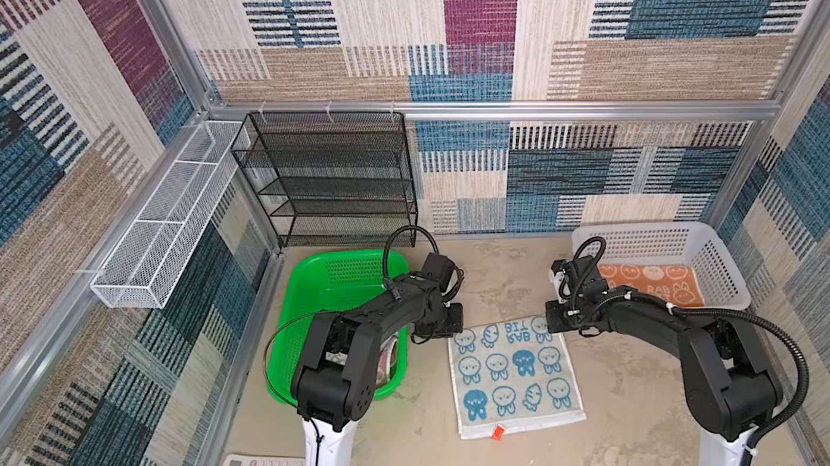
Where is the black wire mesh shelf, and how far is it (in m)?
(328, 178), 1.116 m
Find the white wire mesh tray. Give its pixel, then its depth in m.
(146, 264), 0.719 m
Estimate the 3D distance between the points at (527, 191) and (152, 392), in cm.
90.3
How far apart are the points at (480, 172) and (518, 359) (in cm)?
46.6
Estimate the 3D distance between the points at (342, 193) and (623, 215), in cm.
74.9
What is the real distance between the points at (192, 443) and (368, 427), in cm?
34.9
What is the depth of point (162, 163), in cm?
81.6
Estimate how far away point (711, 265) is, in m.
1.08
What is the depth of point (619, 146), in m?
1.07
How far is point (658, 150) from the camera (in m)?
1.08
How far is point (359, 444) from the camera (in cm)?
88.0
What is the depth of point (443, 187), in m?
1.15
